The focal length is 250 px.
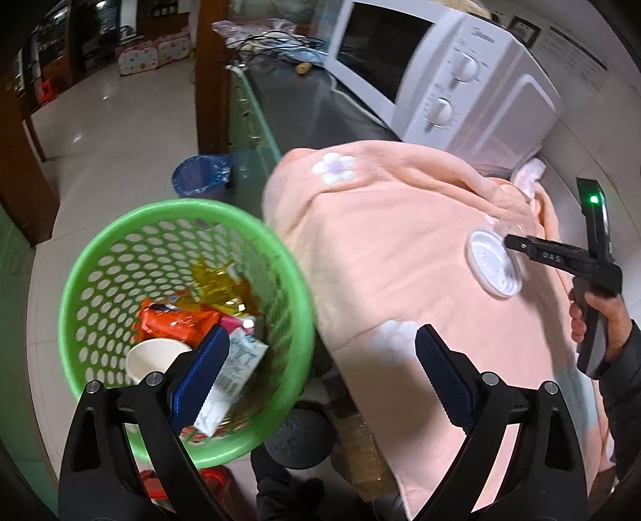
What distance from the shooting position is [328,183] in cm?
24.3

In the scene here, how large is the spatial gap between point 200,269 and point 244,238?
0.100 metres

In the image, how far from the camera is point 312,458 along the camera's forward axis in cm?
53.9

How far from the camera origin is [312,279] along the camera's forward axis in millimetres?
247

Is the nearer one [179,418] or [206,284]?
[179,418]

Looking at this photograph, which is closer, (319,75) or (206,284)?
(206,284)

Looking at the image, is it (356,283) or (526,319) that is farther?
(526,319)

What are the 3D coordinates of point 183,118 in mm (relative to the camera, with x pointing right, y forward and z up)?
(-1081, 1460, 1087)

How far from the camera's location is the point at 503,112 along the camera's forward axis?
0.218 metres

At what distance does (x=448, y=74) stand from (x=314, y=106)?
228mm

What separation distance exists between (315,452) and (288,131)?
2.529 feet

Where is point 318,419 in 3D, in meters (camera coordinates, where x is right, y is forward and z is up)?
(-0.013, 0.602, -0.461)

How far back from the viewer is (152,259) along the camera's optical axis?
0.876 ft

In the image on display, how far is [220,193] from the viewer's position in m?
0.916

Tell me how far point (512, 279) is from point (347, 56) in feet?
1.690

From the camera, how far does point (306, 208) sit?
0.810ft

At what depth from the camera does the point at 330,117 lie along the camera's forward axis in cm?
35.2

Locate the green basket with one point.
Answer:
(100,248)
